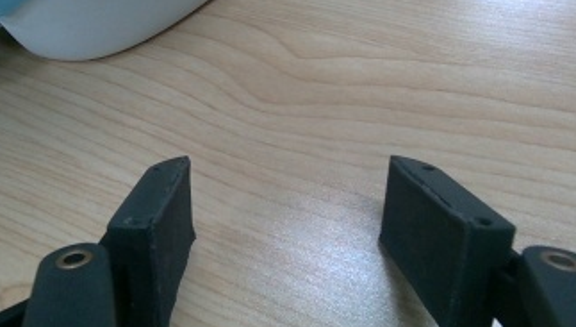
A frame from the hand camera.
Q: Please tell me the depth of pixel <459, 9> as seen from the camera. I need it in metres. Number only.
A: 0.16
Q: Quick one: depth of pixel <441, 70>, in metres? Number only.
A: 0.14
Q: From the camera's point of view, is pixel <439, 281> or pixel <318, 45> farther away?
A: pixel <318, 45>
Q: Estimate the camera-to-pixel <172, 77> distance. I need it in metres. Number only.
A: 0.15
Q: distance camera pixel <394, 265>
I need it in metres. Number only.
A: 0.11
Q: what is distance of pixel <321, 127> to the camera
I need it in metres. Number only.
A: 0.13
